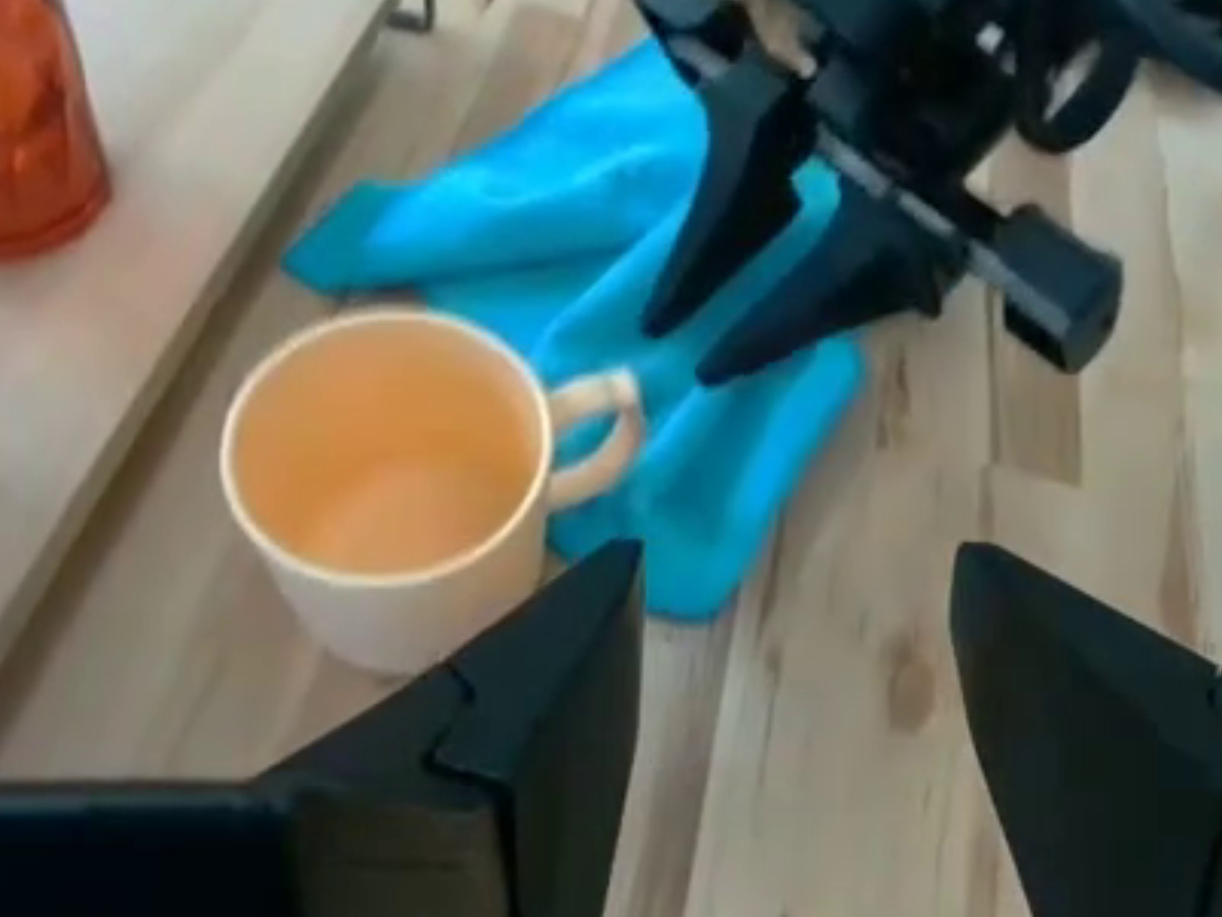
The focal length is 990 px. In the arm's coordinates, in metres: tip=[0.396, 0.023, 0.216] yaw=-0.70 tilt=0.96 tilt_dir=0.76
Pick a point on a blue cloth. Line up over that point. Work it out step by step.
Blue cloth: at (525, 239)
Where the gripper would land: (646, 908)
Offset right in the picture ≈ -0.065 m
Offset up in the picture ≈ 0.246 m
Picture right, in the arm's axes = (cos(yaw), sin(yaw)) = (cos(-0.70), sin(-0.70)) = (0.765, -0.644)
Picture up, in the arm's axes = (-sin(yaw), cos(yaw)) = (0.644, 0.765)
Move = offset right × picture right + offset up × picture up = -0.065 × (0.765, -0.644) + 0.246 × (0.644, 0.765) = (0.109, 0.230) m
Target = tip + move = (0.396, 0.023) + (0.109, 0.230) = (0.505, 0.253) m
Distance to move = √(0.109² + 0.230²) = 0.255 m
Lined up to begin with (within 0.02 m)? 0.255 ≥ 0.02, so no
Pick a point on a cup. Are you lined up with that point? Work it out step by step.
Cup: at (397, 488)
Where the gripper would land: (646, 908)
Offset right in the picture ≈ -0.091 m
Offset up in the picture ≈ 0.119 m
Picture right, in the arm's axes = (cos(yaw), sin(yaw)) = (cos(-0.70), sin(-0.70)) = (0.765, -0.644)
Picture up, in the arm's axes = (-sin(yaw), cos(yaw)) = (0.644, 0.765)
Move = offset right × picture right + offset up × picture up = -0.091 × (0.765, -0.644) + 0.119 × (0.644, 0.765) = (0.007, 0.150) m
Target = tip + move = (0.396, 0.023) + (0.007, 0.150) = (0.403, 0.173) m
Distance to move = √(0.007² + 0.150²) = 0.150 m
Lined up (within 0.02 m)? 0.150 ≥ 0.02, so no
